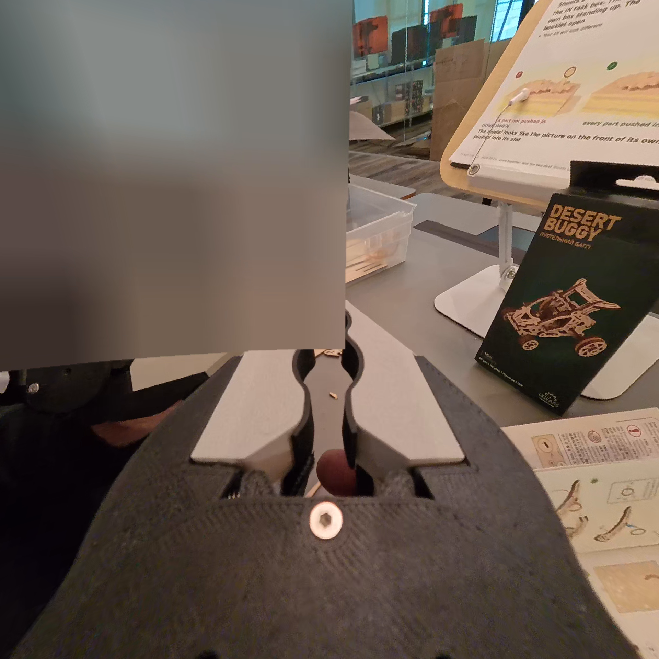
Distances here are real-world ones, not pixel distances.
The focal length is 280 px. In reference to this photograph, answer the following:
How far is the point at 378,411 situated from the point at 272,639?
0.156 ft

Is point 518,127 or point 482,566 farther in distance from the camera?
point 518,127

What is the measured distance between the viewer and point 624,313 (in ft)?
0.667

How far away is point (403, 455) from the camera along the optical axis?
0.064 m

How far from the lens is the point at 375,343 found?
10.1 cm

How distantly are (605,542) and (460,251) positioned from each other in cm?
44.3

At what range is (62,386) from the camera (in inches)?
5.70

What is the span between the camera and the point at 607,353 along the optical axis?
0.217 meters

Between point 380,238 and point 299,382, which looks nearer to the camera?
point 299,382

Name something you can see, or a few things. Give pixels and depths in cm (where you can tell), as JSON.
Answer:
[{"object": "clear bin", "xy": [378, 235]}, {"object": "black kit box", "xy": [570, 303], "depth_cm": 23.0}, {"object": "open booklet", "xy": [588, 481], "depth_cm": 16.8}, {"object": "instruction booklet", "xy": [624, 588], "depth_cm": 17.9}, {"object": "white stand", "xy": [470, 297], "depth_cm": 41.2}]

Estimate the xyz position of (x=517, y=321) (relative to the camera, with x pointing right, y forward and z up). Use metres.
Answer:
(0.184, 0.271, 0.008)

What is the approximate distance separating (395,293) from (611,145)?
10.78 inches

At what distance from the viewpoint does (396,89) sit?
458.4 centimetres

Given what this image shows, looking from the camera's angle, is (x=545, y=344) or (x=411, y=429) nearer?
(x=411, y=429)

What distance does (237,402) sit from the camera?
0.077m

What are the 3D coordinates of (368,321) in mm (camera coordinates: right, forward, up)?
(16, 114, 3)

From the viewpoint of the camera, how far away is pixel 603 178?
0.670 feet
